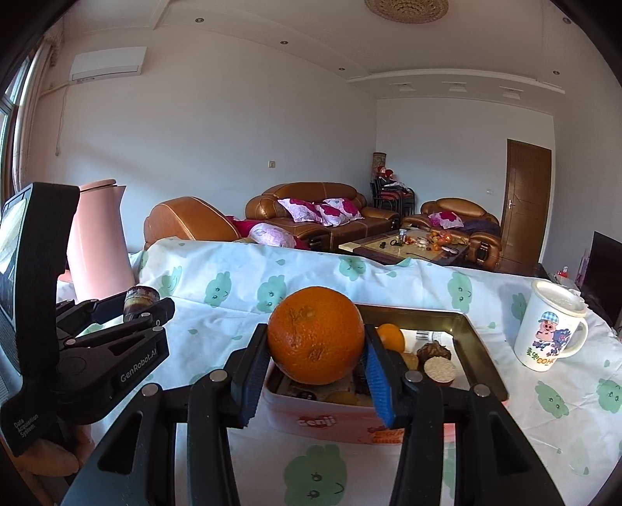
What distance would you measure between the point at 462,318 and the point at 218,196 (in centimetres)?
264.3

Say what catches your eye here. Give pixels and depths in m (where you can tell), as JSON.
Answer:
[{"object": "white cartoon mug", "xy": [548, 331]}, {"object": "tin box", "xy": [482, 362], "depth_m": 0.183}]

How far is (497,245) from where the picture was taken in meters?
2.506

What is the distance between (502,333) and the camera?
0.266 m

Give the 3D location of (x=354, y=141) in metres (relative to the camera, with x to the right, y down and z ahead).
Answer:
(0.738, -2.280, 3.833)

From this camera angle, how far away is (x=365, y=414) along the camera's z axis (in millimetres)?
137

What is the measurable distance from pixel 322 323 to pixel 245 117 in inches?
116.74

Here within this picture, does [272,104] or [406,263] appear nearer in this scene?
[406,263]

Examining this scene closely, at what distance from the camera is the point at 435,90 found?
2.917 meters

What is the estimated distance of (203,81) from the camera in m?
1.787

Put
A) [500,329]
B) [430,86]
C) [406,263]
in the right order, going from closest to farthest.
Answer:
[500,329], [406,263], [430,86]

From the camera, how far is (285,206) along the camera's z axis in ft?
8.398

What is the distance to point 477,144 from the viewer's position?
3.024m

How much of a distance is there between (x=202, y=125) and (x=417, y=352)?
8.892 feet

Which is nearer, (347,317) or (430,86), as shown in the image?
(347,317)

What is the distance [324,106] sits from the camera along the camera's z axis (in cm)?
311.6

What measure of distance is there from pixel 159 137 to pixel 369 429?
2.617 metres

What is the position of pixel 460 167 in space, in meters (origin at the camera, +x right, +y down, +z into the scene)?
(2.597, -1.769, 3.366)
